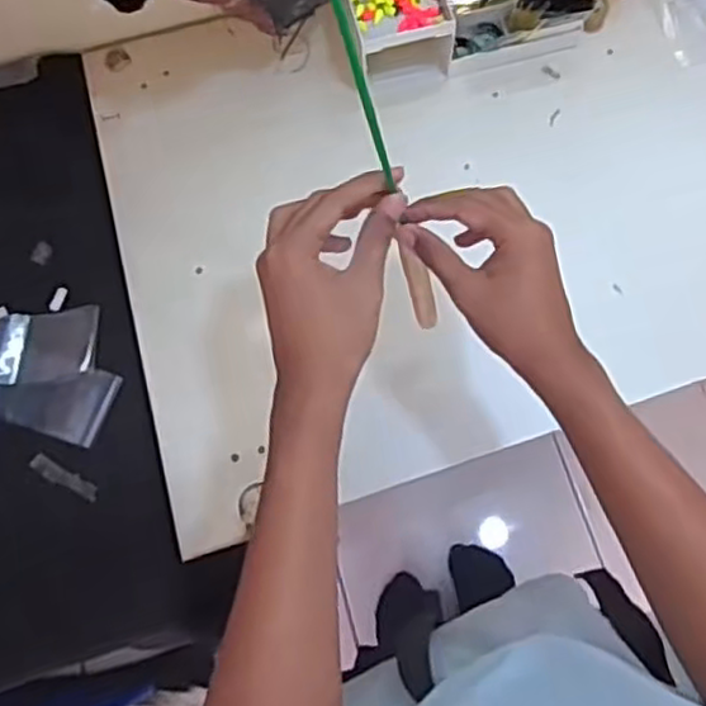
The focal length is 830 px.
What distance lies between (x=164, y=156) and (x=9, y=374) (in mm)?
237

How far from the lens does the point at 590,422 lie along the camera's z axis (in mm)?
467

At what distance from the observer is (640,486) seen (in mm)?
450

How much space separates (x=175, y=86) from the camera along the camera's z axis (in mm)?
810

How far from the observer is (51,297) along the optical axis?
29.82 inches

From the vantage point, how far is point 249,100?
80.0 centimetres

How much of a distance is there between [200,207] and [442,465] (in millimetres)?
324

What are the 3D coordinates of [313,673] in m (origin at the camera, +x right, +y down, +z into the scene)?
(-0.016, 0.146, 0.439)

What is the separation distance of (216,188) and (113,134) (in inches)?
4.59

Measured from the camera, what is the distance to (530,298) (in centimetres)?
48.1

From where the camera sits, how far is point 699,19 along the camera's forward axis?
2.542 feet

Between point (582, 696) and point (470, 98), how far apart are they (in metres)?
0.565

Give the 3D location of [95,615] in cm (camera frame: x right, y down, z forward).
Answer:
(-19.4, 19.0, 70.9)

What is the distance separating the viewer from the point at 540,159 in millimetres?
783

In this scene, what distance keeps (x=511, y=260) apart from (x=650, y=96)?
41.3 centimetres

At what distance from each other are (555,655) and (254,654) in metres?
0.143

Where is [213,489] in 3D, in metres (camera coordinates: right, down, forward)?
(-0.112, 0.103, 0.735)

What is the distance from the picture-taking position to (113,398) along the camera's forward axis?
73.3 centimetres
